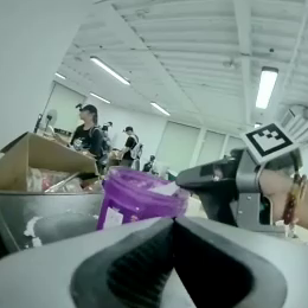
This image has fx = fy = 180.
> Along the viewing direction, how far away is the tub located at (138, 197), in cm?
Approx. 27.5 centimetres.
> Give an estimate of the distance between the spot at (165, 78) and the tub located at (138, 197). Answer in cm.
Approx. 351.1 centimetres.
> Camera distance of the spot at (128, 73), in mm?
Approx. 3816 millimetres.
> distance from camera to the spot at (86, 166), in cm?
Approx. 119.7 centimetres.
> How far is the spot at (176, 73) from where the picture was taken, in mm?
Approx. 3279 millimetres.
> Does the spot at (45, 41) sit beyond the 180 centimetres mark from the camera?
No.
